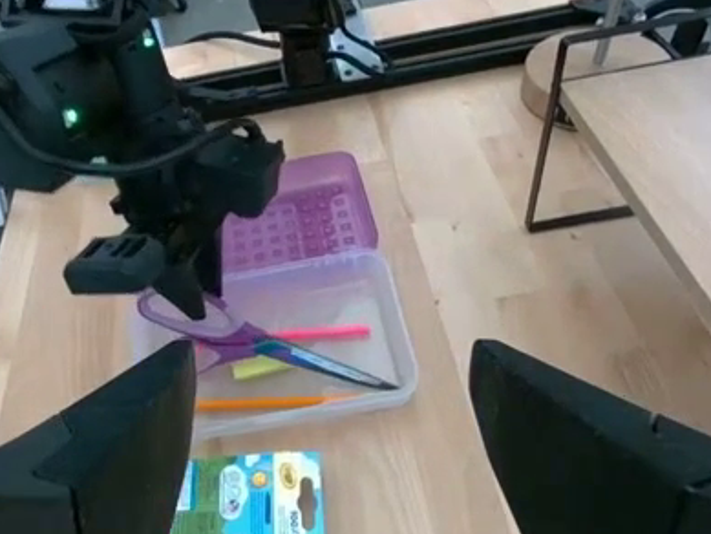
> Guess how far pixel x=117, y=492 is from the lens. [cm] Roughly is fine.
7
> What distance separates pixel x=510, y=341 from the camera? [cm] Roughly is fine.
48
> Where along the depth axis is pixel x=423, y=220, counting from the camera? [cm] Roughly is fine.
56
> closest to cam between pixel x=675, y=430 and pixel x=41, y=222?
pixel x=675, y=430
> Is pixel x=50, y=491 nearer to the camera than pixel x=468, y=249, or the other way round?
pixel x=50, y=491
